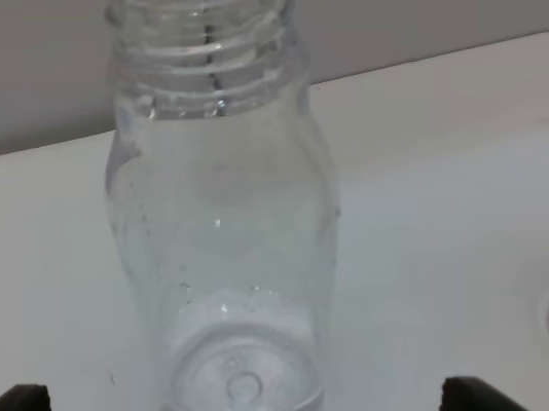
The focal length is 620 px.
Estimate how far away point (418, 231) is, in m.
0.299
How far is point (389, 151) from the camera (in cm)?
35.8
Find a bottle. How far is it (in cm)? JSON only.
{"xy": [246, 367], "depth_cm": 23.2}
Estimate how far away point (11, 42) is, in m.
0.352
